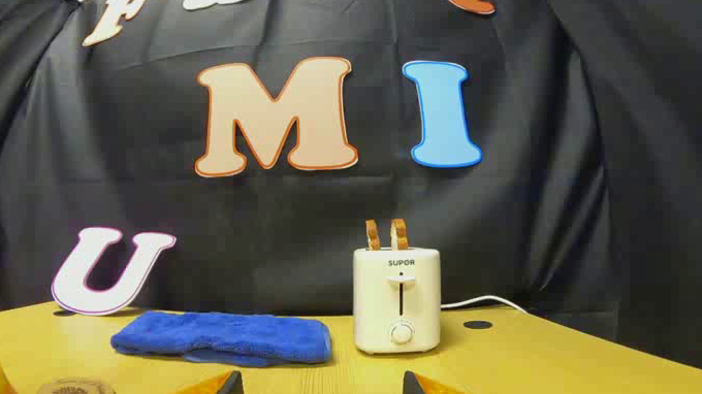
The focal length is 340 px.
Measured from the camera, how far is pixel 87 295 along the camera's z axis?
553mm

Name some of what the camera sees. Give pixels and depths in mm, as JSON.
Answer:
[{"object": "folded blue towel", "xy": [225, 336], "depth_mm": 398}, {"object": "white toaster", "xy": [399, 297], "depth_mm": 431}]

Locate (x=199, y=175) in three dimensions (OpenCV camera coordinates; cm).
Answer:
(-36.4, -6.6, 74.4)

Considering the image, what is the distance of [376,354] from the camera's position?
0.431 m

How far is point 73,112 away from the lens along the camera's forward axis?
2.508 ft

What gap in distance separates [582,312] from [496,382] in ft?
1.687

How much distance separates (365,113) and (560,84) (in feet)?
1.862

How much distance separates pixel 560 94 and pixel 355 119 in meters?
0.578

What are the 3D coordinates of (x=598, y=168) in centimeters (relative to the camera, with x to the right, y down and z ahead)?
(63.0, -10.5, 67.6)

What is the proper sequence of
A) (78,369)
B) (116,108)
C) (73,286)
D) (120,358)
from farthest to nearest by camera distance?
1. (116,108)
2. (73,286)
3. (120,358)
4. (78,369)

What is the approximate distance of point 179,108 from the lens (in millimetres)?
768

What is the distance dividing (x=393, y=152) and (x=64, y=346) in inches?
31.32

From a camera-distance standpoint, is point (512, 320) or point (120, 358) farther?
point (512, 320)

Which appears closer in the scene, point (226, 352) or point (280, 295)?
point (226, 352)

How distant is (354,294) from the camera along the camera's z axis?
46.6 cm

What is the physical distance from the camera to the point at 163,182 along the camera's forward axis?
739 mm

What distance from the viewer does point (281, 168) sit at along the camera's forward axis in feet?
2.449

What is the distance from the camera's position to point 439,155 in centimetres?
74.8
